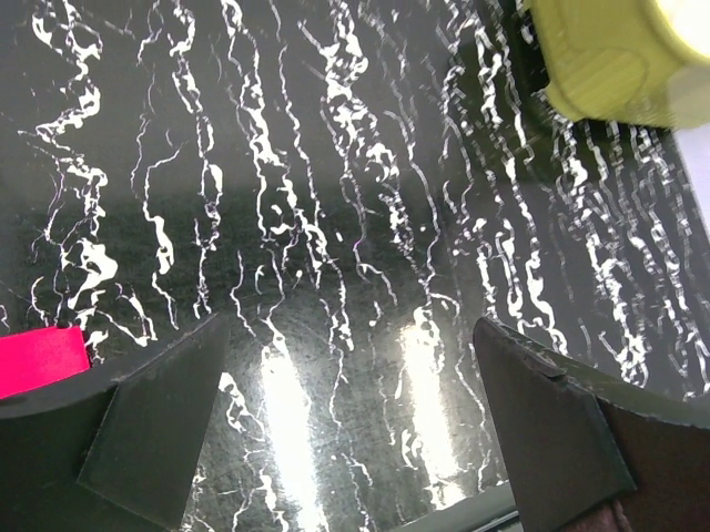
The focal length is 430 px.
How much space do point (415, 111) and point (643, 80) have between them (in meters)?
0.281

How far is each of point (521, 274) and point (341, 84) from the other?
31.3cm

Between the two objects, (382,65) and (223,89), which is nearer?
(223,89)

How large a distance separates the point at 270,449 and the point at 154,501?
30.6cm

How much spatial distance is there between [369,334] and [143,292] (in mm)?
214

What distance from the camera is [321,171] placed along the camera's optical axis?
45.9 centimetres

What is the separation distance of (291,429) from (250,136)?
11.34 inches

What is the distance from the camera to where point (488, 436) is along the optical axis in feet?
1.538

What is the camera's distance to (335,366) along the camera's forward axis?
420 millimetres

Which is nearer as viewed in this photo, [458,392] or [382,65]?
[458,392]

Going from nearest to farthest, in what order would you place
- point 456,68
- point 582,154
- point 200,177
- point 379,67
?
1. point 200,177
2. point 379,67
3. point 456,68
4. point 582,154

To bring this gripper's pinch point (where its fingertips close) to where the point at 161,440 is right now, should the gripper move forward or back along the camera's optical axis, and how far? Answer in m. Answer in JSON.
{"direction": "back", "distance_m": 0.051}

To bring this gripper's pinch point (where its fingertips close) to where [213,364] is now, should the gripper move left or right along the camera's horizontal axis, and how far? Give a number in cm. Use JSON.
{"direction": "left", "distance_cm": 4.3}

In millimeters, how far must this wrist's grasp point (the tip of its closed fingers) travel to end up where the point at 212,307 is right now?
272

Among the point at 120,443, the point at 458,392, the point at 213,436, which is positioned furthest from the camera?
the point at 458,392

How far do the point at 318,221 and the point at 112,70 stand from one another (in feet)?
0.780

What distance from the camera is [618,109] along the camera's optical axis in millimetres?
596

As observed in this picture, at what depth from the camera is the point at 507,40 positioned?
61.6 cm

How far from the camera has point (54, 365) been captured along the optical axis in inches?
12.49

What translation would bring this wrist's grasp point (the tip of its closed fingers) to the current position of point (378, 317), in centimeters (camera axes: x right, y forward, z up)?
(2.5, 29.9, -3.0)

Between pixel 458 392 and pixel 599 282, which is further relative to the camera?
pixel 599 282

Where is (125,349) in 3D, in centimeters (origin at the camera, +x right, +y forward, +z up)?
(-19.1, 35.5, -6.6)

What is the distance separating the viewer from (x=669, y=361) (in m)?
0.604

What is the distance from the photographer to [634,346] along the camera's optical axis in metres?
0.583

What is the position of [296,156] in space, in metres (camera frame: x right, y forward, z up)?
(-0.063, 0.452, 0.119)

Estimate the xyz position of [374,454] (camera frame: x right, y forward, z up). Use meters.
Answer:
(0.017, 0.416, -0.179)

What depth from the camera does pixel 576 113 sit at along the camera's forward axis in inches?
24.09
